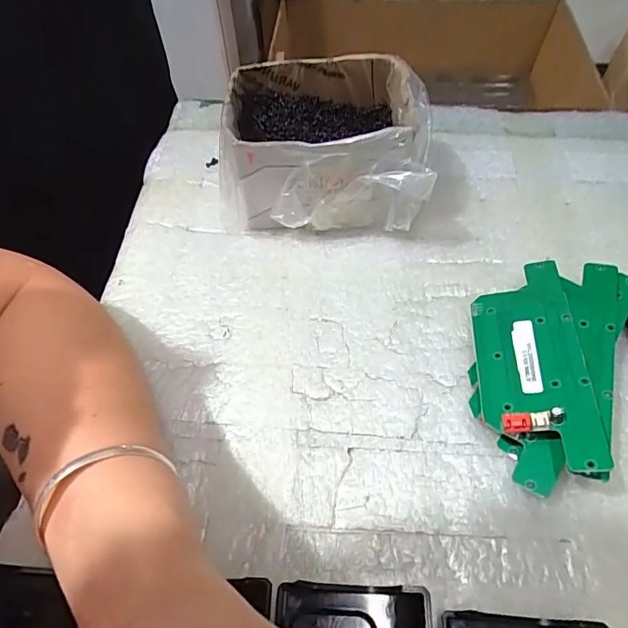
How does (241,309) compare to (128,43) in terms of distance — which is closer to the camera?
(241,309)

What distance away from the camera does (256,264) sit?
0.341 metres

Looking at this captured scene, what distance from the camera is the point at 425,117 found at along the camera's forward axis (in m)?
0.318

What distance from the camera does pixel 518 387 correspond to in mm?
262

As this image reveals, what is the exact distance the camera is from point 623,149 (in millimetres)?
398

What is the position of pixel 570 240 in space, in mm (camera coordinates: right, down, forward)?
(187, -54, 351)

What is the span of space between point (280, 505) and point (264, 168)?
202 mm

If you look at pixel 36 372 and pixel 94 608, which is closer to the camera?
pixel 94 608

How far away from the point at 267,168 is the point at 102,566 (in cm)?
23.5

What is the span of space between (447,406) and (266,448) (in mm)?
108

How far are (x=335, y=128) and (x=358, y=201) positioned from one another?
0.077 m

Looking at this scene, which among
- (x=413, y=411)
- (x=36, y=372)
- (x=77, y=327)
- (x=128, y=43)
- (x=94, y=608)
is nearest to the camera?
(x=94, y=608)

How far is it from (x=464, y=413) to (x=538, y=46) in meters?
1.446

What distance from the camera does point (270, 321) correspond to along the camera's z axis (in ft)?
1.034

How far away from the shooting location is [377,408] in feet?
0.918

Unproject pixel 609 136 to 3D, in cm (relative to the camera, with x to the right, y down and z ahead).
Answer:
(25.0, -15.1, 40.8)

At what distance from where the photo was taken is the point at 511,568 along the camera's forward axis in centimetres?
23.5

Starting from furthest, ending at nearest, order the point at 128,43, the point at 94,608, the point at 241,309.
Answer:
1. the point at 128,43
2. the point at 241,309
3. the point at 94,608

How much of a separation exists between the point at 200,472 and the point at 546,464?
0.592 feet

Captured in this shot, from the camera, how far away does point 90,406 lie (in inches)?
8.21

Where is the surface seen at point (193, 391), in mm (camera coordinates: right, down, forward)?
(-72, 46, 287)

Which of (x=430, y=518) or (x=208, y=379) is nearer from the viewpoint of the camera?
(x=430, y=518)

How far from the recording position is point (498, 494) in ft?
0.833
